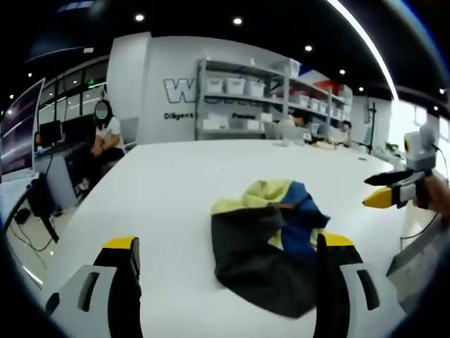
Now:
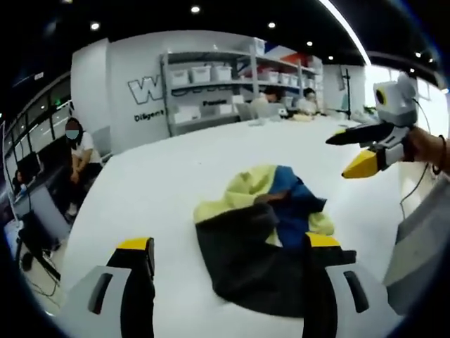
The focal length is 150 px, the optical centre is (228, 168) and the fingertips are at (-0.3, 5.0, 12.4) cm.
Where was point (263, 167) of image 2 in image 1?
[280, 180]
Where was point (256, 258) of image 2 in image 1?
[258, 255]
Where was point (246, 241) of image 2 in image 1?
[251, 238]
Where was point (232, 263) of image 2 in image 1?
[237, 252]
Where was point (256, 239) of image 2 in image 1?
[260, 237]
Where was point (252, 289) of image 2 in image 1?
[249, 280]
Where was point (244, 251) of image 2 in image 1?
[248, 246]
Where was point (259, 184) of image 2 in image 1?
[274, 193]
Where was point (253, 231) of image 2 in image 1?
[259, 230]
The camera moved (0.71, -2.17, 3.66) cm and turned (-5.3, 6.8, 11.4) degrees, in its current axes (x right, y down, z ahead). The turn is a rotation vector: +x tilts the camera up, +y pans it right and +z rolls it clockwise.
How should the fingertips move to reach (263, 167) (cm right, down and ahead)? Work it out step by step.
In image 1: (280, 180)
Lens distortion: small
Corrected for the turn = (280, 180) rotated by (5.3, -6.8, -11.4) degrees = (261, 158)
Disparity in y = 158 − 167 = -9 px, too small to triangulate
Estimated depth ≈ 29.6 cm
Right of the camera ≈ 7.1 cm
Down from the camera ≈ -0.1 cm
Offset = (right, down, depth) − fingertips = (7.1, -0.1, 29.6) − (-0.3, 5.0, 12.4) = (7.4, -5.1, 17.2) cm
Between the fingers? no
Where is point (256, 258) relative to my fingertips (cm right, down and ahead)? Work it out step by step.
In image 1: (258, 255)
Lens distortion: too large to triangulate
Estimated depth ≈ 17.4 cm
Right of the camera ≈ 3.9 cm
Down from the camera ≈ 12.3 cm
Offset = (right, down, depth) − fingertips = (3.9, 12.3, 17.4) − (-0.3, 5.0, 12.4) = (4.2, 7.3, 5.0) cm
Between the fingers? no
